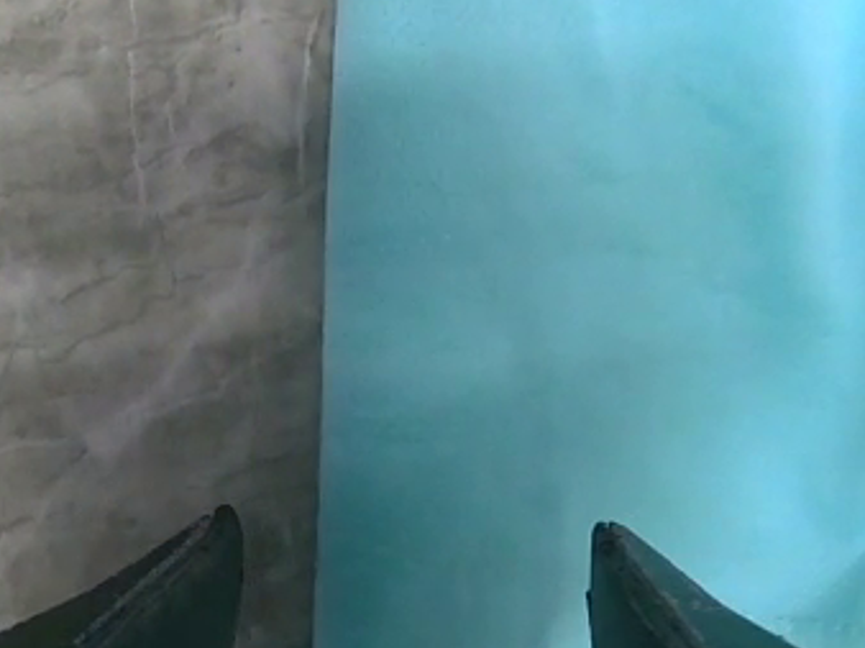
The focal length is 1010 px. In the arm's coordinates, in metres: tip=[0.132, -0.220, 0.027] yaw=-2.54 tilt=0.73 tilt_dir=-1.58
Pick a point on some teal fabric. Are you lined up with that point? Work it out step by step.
Teal fabric: at (781, 144)
Going straight down, the gripper lands at: (369, 502)
Gap right in the picture ≈ 0.081 m
Gap up in the picture ≈ 0.056 m
Picture right, in the arm's axes = (cos(yaw), sin(yaw)) = (cos(-2.54), sin(-2.54)) = (-0.824, -0.566)
Picture up, in the arm's axes = (-sin(yaw), cos(yaw)) = (0.566, -0.824)
Move = gap right × picture right + gap up × picture up = 0.081 × (-0.824, -0.566) + 0.056 × (0.566, -0.824) = (-0.035, -0.092) m
Goal = tip + move = (0.132, -0.220) + (-0.035, -0.092) = (0.097, -0.312) m
Distance to move = √((-0.035)² + (-0.092)²) = 0.098 m
Lined up (within 0.02 m)? 0.098 ≥ 0.02, so no
